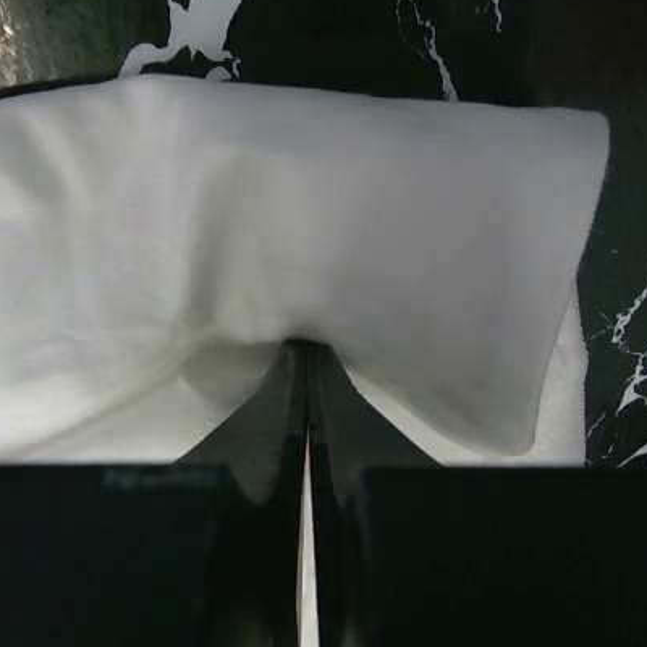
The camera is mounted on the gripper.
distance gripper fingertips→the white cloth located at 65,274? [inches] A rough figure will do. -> 2 in
